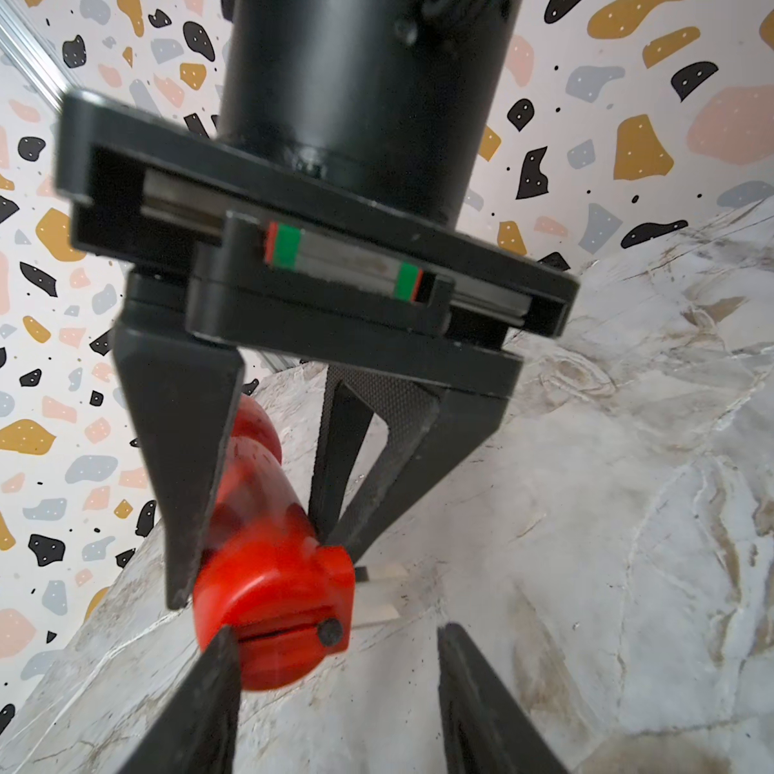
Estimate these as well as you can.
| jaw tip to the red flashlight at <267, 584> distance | 2.0 cm |
